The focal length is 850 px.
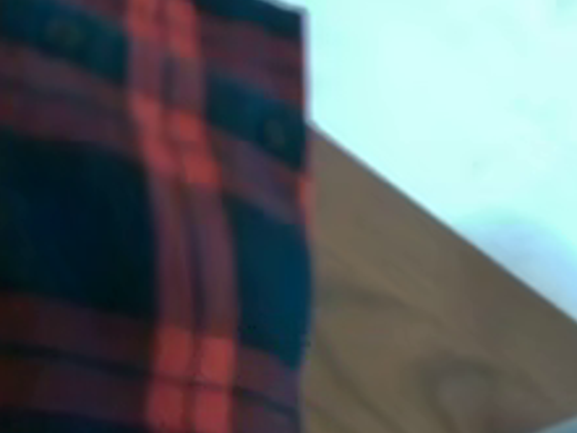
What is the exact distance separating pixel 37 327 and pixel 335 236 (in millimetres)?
209

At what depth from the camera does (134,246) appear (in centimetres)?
24.6

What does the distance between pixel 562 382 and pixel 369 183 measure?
182mm

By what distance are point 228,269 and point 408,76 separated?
0.17 meters

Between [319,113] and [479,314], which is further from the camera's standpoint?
[479,314]

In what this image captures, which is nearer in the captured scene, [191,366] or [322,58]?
[191,366]

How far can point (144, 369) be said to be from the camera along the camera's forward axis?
23.4cm

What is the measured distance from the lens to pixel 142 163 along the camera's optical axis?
0.863 ft

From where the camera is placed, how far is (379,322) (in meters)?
0.41

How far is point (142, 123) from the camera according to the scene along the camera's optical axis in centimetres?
27.2

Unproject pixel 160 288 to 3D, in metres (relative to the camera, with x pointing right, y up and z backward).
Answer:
(-0.036, -0.021, -0.247)

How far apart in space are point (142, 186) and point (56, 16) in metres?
0.06

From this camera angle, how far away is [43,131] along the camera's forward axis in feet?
0.81

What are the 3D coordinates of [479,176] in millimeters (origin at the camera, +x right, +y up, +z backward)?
(101, 21, -441)

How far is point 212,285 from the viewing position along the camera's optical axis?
262 mm

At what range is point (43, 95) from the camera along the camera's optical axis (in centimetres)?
25.2

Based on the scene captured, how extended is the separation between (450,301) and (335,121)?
116 millimetres

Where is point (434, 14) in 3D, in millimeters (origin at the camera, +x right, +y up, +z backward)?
(63, 86, -364)

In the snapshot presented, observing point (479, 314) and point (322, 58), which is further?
point (479, 314)

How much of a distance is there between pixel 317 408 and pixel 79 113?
0.17 meters

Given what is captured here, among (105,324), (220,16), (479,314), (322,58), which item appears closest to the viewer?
(105,324)

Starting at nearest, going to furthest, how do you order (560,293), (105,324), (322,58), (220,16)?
(105,324) < (220,16) < (322,58) < (560,293)

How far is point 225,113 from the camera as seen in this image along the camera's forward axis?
301 mm
